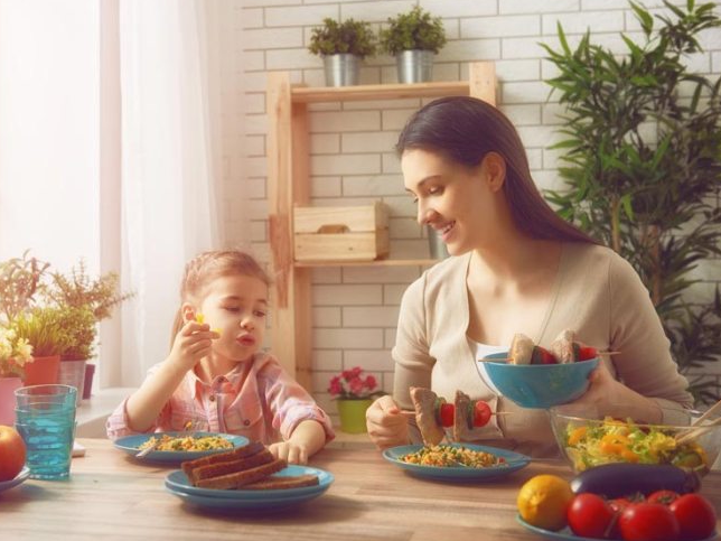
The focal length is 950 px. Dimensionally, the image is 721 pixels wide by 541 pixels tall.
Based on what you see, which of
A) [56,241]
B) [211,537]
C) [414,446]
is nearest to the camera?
[211,537]

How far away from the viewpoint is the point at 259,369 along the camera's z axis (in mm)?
2320

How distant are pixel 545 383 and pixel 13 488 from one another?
929 mm

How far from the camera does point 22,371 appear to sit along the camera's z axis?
2.29 meters

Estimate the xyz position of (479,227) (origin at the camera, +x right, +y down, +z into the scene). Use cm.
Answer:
(28, -10, 219)

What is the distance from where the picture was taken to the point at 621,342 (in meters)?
2.17

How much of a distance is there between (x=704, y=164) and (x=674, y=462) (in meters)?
2.76

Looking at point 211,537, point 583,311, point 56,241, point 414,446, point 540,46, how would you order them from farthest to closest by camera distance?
1. point 540,46
2. point 56,241
3. point 583,311
4. point 414,446
5. point 211,537

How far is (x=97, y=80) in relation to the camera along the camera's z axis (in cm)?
349

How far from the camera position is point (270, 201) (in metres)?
4.08

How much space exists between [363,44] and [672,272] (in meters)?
1.63

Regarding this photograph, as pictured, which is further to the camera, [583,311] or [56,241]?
[56,241]

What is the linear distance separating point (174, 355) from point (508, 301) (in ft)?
2.62

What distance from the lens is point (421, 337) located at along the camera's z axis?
7.80 feet

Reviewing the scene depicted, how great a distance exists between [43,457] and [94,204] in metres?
1.96

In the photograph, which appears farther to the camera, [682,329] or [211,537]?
[682,329]

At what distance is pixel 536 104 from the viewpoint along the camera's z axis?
423cm

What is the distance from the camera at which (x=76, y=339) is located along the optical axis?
277cm

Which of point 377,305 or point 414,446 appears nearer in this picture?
point 414,446

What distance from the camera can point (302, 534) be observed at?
1293 mm

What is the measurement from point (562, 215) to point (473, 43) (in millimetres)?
929

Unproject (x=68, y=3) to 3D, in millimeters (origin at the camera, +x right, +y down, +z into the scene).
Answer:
(-1074, -981, 3466)

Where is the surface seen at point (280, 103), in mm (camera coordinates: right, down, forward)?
(-344, -716, 4054)
